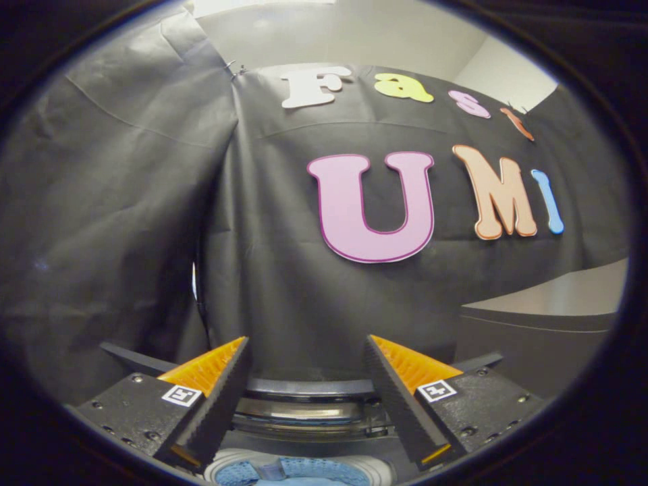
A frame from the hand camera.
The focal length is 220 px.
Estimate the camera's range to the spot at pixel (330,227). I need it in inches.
18.7

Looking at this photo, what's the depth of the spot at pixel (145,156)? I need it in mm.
275

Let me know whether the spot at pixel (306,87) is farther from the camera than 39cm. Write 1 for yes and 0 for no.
1

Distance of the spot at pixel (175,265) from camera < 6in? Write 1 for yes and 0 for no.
0

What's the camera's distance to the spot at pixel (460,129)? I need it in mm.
535

